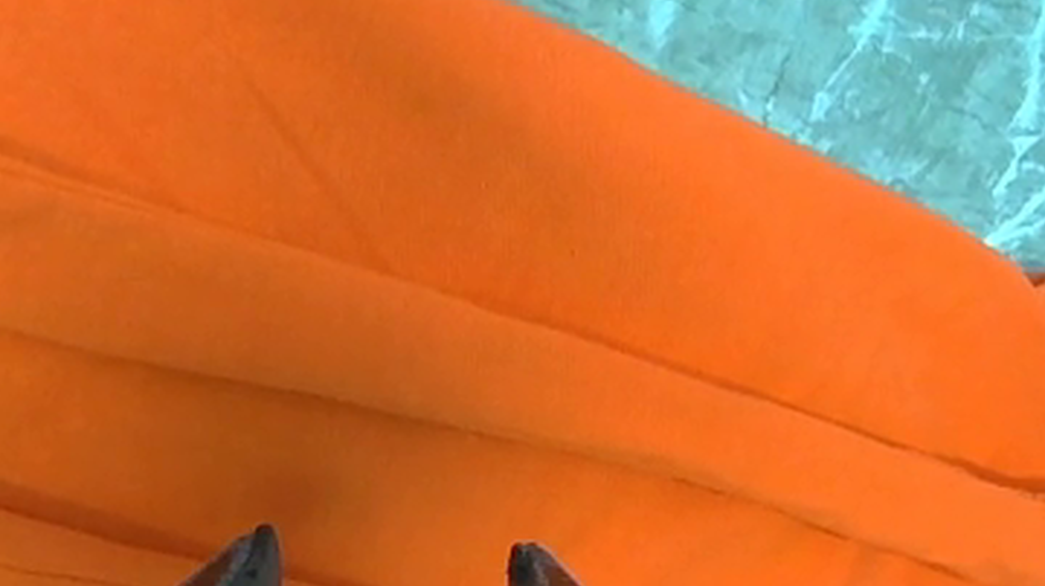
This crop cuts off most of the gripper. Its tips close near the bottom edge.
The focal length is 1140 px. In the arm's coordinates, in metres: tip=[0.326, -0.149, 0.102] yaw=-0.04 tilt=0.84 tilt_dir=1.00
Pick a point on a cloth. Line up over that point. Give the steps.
Cloth: pixel (24, 213)
Where the gripper would land: (192, 448)
Error right in the image ≈ -0.030 m
Error up in the image ≈ 0.045 m
Image right, in the arm's axes = (cos(yaw), sin(yaw)) = (cos(-0.04), sin(-0.04)) = (0.999, -0.040)
Image up, in the arm's axes = (-sin(yaw), cos(yaw)) = (0.040, 0.999)
Move = error right × image right + error up × image up = -0.030 × (0.999, -0.040) + 0.045 × (0.040, 0.999) = (-0.028, 0.046) m
Goal = tip + move = (0.326, -0.149) + (-0.028, 0.046) = (0.298, -0.103) m
Distance to move = √((-0.028)² + 0.046²) = 0.054 m
Lined up to begin with (within 0.02 m)? 0.054 ≥ 0.02, so no
